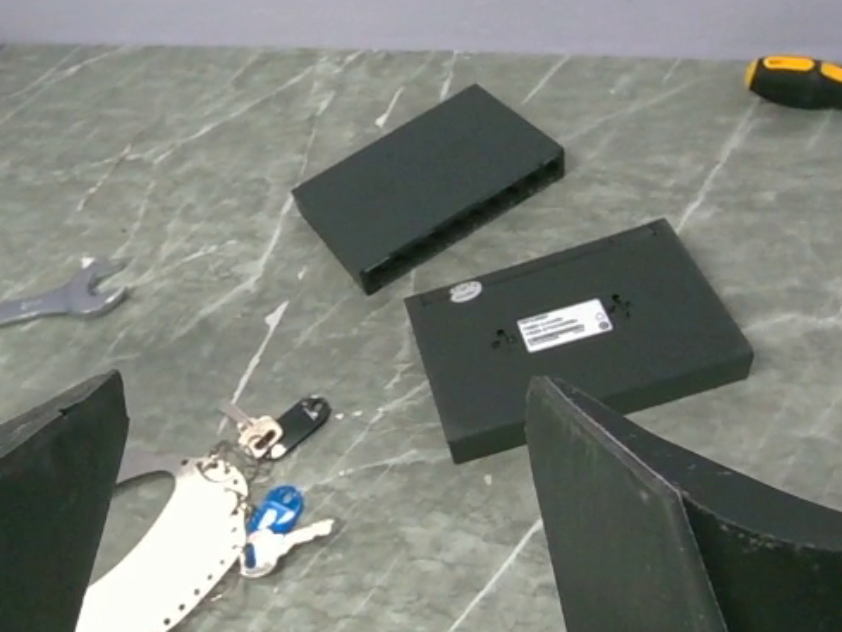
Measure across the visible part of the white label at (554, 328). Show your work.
Actual span ≈ 4.7 cm
Edges: (523, 337), (607, 314)
Span in the image = √((607 - 523)² + (337 - 314)²) = 87 px
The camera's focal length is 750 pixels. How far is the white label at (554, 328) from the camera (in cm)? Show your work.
Depth = focal length · actual span / span in the image = 750 · 4.7 / 87 = 40.5 cm
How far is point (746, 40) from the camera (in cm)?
52.5
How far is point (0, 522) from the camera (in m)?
0.096
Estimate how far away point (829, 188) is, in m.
0.445
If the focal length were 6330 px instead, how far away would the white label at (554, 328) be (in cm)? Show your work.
Depth = focal length · actual span / span in the image = 6330 · 4.7 / 87 = 342.0 cm
